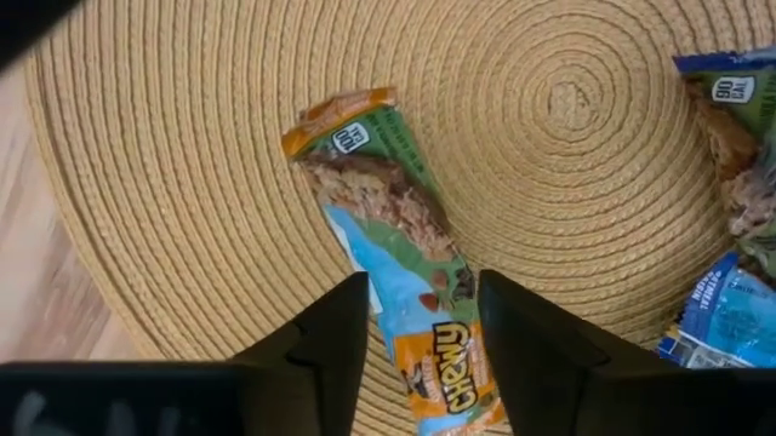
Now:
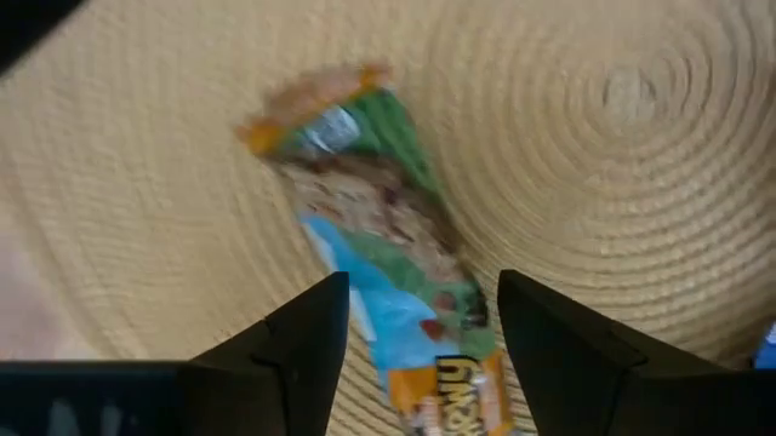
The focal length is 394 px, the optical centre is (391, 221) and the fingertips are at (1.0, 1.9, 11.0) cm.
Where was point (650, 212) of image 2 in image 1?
[593, 197]
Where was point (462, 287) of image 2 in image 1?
[453, 265]
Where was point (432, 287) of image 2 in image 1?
[428, 266]
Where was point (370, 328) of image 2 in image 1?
[378, 302]
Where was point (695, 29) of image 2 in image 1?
[615, 53]
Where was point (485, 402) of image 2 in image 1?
[474, 361]
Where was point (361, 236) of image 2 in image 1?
[372, 223]
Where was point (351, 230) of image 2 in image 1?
[363, 218]
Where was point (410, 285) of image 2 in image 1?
[411, 264]
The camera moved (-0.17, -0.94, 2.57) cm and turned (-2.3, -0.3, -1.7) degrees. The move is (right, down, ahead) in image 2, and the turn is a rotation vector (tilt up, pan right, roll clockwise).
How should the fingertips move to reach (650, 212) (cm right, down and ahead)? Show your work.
In image 1: (593, 197)
Lens distortion: small
Without the rotation = (593, 197) rotated by (2.3, 0.3, 1.7) degrees = (597, 187)
Shift in x = 597 − 650 = -53 px
Pixels from centre = 597 − 391 = 206 px
Depth = (focal length × move right − pixels from centre × move ahead) / shift = (394 × (-0.17) − 206 × 2.57) / (-53) = (-66.98 − 529.42) / (-53) = -596.4 / (-53) = 11.3 cm
Right of the camera = (x − centre x) × depth / focal length = (650 − 391) × 11.3 / 394 = 7.4 cm
Down from the camera = (y − centre y) × depth / focal length = (212 − 221) × 11.3 / 394 = -0.3 cm
Offset = (right, down, depth) − fingertips = (7.4, -0.3, 11.3) − (1.0, 1.9, 11.0) = (6.4, -2.2, 0.3) cm
Would the fingertips close on that exact spot? no
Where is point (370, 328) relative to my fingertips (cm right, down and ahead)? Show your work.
In image 1: (378, 302)
Lens distortion: small
Without the rotation = (378, 302) rotated by (2.3, 0.3, 1.7) degrees = (378, 285)
Shift in y = 285 − 328 = -43 px
Pixels from centre = 285 − 221 = 64 px
Depth = (focal length × move down − pixels from centre × move ahead) / shift = (394 × (-0.94) − 64 × 2.57) / (-43) = (-370.36 − 164.48) / (-43) = -534.84 / (-43) = 12.4 cm
Right of the camera = (x − centre x) × depth / focal length = (370 − 391) × 12.4 / 394 = -0.7 cm
Down from the camera = (y − centre y) × depth / focal length = (328 − 221) × 12.4 / 394 = 3.4 cm
Offset = (right, down, depth) − fingertips = (-0.7, 3.4, 12.4) − (1.0, 1.9, 11.0) = (-1.7, 1.5, 1.4) cm
Would the fingertips close on that exact spot? no
